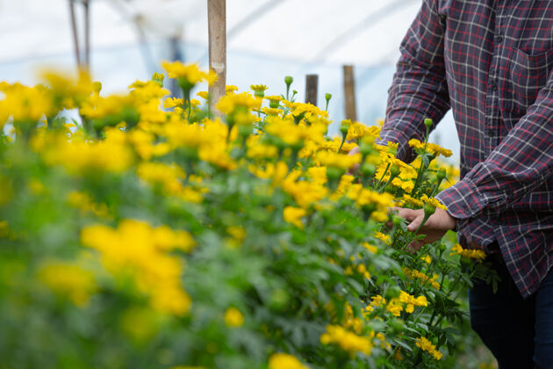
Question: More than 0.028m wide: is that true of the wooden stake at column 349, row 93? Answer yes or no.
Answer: Yes.

